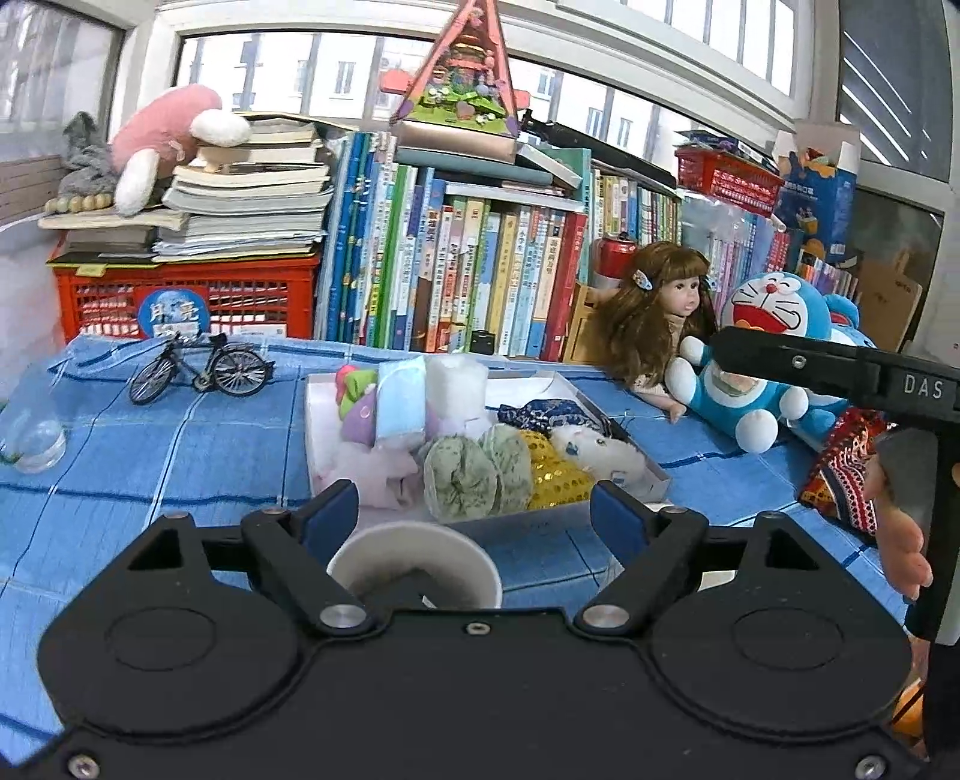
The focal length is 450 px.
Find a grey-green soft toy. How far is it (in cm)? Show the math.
Pixel: (501, 443)
Edge pixels: (499, 424), (517, 511)
Size in the image = √((517 - 499)² + (511 - 424)²) = 89 px
True size ≈ 6.7 cm
Distance from the camera = focal length × true size / size in the image = 450 × 6.7 / 89 = 33.9 cm
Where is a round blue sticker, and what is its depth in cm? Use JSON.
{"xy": [174, 309], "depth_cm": 46.8}
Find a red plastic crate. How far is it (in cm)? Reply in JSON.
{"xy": [718, 174], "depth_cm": 67.2}
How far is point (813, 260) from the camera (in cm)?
70.3
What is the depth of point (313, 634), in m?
0.056
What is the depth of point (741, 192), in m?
0.689
